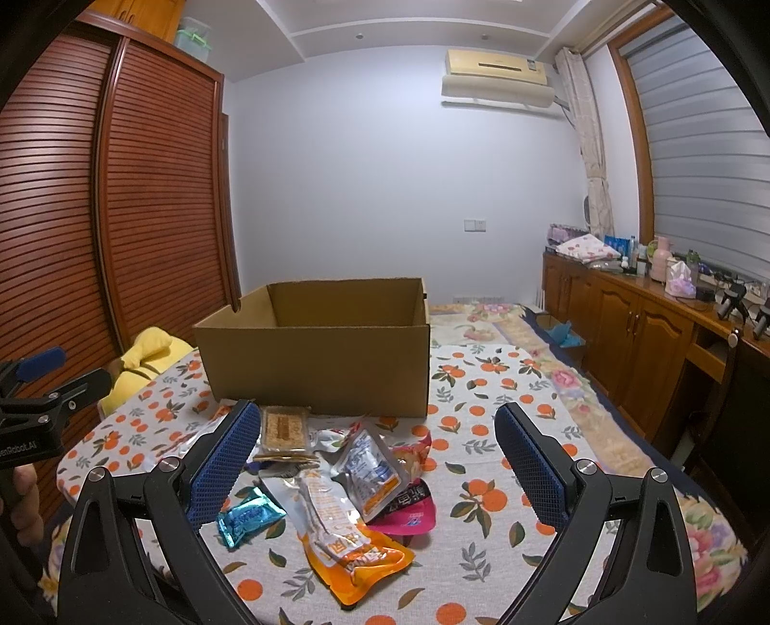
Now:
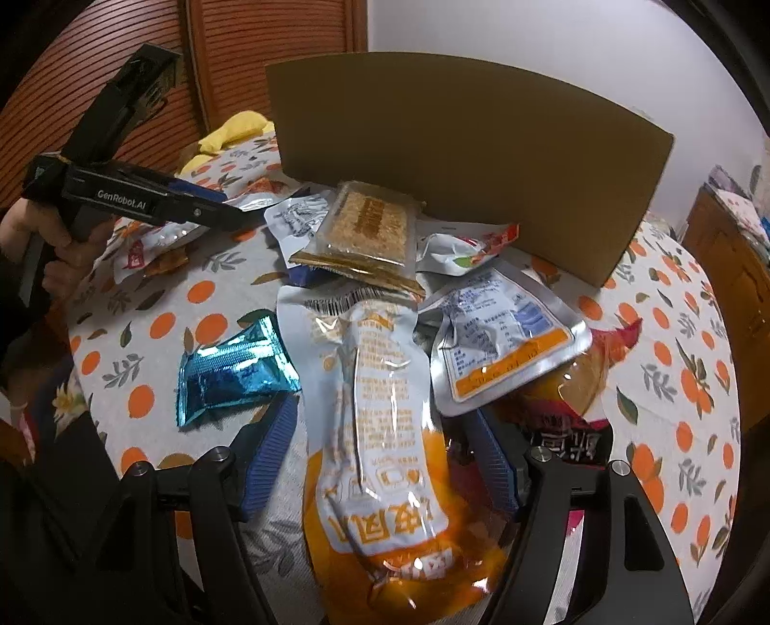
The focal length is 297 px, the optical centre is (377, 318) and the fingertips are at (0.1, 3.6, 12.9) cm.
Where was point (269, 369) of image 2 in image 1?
[267, 509]
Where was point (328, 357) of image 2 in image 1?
[295, 496]
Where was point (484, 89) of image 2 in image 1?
[326, 341]
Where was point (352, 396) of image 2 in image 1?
[312, 505]
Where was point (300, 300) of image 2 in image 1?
[270, 475]
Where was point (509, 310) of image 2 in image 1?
[373, 467]
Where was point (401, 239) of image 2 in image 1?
[301, 436]
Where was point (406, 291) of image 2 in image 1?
[311, 460]
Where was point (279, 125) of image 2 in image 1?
[209, 369]
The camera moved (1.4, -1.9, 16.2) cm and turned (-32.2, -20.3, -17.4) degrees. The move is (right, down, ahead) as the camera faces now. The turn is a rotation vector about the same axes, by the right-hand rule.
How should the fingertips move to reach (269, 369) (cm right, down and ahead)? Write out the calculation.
Match in image 1: (267, 509)
Lens distortion: too large to triangulate
Depth by eye: about 12.3 cm
Right of the camera: about -4.7 cm
Down from the camera: about 2.2 cm
Offset = (right, down, depth) - fingertips = (-4.7, 2.2, 12.3) - (0.1, 3.6, 12.9) = (-4.8, -1.4, -0.6) cm
Between the fingers? maybe
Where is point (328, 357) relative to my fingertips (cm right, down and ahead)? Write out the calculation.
Match in image 1: (295, 496)
Lens distortion: too large to triangulate
Depth by eye: about 12.8 cm
Right of the camera = (x - centre x) * depth / focal length = (328 - 377) * 12.8 / 297 = -2.1 cm
Down from the camera = (y - centre y) * depth / focal length = (357 - 318) * 12.8 / 297 = 1.7 cm
Offset = (right, down, depth) - fingertips = (-2.1, 1.7, 12.8) - (0.1, 3.6, 12.9) = (-2.2, -1.9, -0.1) cm
Between the fingers? no
